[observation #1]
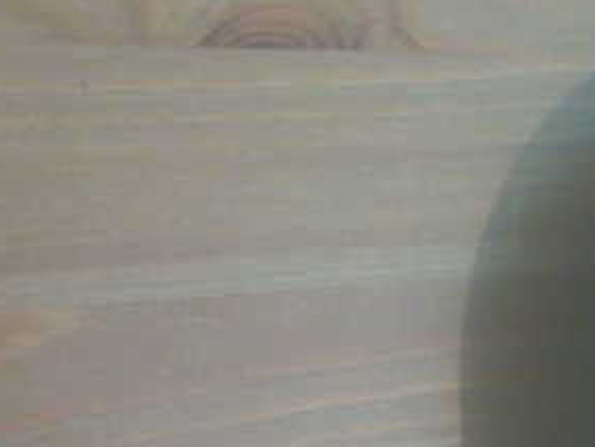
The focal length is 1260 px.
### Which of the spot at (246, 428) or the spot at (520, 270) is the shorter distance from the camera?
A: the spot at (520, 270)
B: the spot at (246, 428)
B: the spot at (246, 428)

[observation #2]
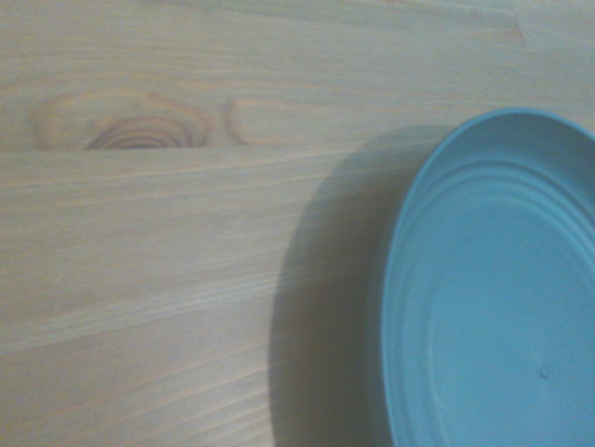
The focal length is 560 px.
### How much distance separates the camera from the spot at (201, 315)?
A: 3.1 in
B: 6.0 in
B: 6.0 in

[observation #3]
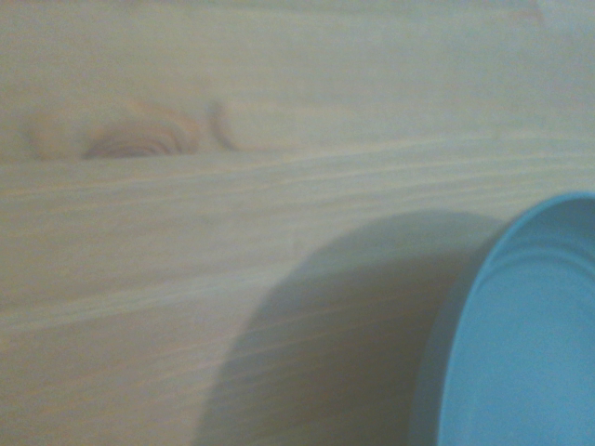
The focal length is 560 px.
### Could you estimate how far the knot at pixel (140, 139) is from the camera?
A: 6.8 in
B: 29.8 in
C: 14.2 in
A: 6.8 in

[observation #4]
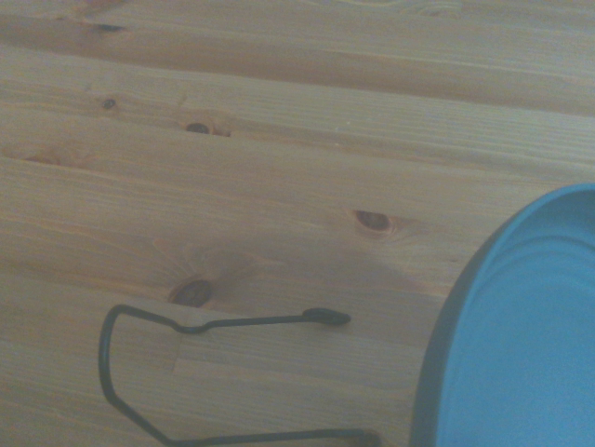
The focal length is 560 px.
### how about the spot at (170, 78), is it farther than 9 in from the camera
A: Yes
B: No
A: Yes

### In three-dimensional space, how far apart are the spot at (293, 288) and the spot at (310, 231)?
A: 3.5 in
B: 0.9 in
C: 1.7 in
C: 1.7 in

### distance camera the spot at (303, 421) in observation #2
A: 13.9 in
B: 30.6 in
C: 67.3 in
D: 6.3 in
D: 6.3 in

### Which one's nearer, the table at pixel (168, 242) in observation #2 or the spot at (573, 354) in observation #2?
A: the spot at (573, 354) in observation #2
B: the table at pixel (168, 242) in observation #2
B: the table at pixel (168, 242) in observation #2

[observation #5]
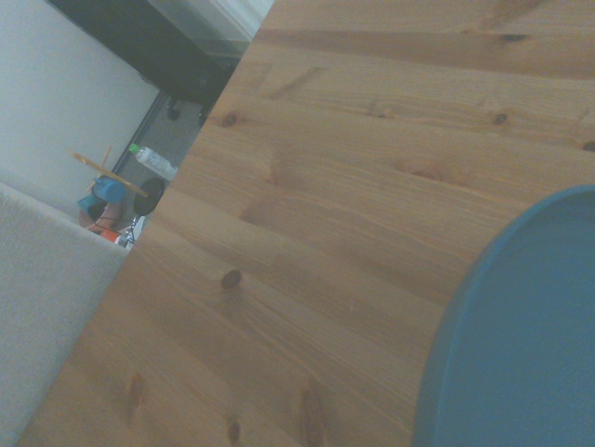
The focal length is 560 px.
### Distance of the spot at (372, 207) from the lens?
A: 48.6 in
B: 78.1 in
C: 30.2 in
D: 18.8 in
D: 18.8 in

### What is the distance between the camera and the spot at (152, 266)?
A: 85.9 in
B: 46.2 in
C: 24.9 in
C: 24.9 in

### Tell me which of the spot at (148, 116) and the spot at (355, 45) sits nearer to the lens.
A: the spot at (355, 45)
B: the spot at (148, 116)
A: the spot at (355, 45)

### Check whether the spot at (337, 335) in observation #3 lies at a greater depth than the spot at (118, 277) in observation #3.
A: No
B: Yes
B: Yes

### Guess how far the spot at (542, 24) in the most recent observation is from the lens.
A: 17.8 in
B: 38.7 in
A: 17.8 in

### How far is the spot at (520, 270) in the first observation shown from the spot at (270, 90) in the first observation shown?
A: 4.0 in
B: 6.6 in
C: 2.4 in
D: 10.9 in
C: 2.4 in

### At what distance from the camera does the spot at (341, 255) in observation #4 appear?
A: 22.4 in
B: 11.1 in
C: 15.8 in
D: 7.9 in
C: 15.8 in

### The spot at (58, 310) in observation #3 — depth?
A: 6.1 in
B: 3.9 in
A: 6.1 in

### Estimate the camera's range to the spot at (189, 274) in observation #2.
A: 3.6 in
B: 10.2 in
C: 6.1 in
C: 6.1 in

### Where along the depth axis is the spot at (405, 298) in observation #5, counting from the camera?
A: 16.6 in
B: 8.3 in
A: 16.6 in

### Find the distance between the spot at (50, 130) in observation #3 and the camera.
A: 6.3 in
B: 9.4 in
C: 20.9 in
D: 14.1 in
A: 6.3 in

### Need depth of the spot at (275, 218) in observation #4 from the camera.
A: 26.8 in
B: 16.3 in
B: 16.3 in

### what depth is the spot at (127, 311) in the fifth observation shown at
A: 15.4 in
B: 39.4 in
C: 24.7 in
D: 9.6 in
C: 24.7 in

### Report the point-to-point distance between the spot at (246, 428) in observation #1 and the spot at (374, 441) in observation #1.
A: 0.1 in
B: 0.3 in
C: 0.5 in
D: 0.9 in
D: 0.9 in

